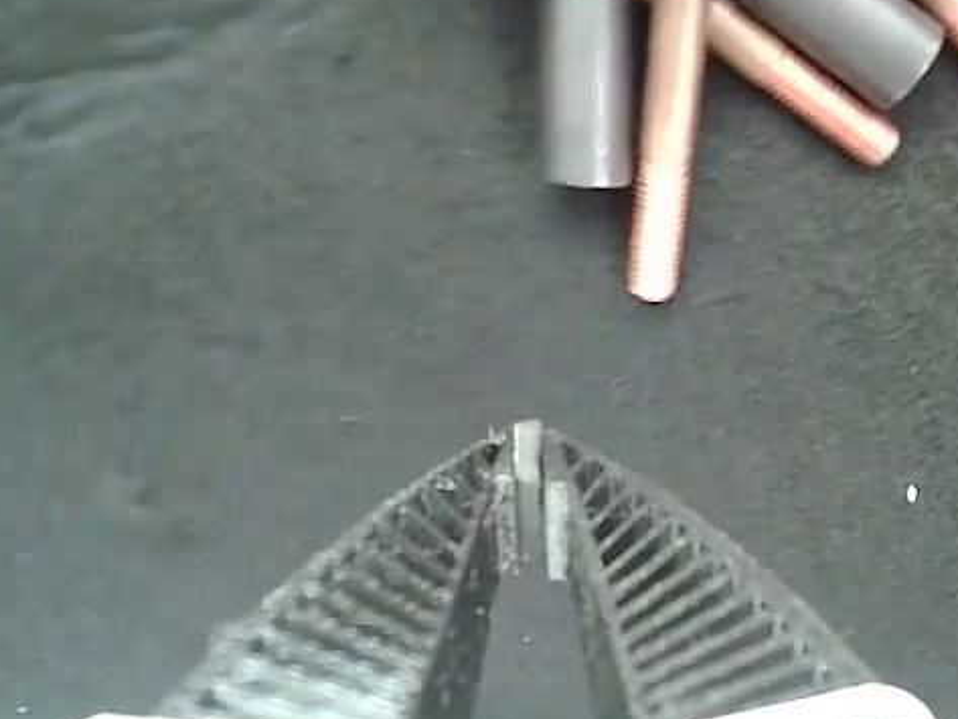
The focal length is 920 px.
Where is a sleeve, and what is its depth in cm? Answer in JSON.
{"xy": [588, 84], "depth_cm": 16.6}
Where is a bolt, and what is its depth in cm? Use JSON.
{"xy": [671, 100], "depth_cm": 16.8}
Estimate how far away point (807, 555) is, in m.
0.204
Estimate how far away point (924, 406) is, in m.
0.194
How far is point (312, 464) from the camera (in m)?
0.200
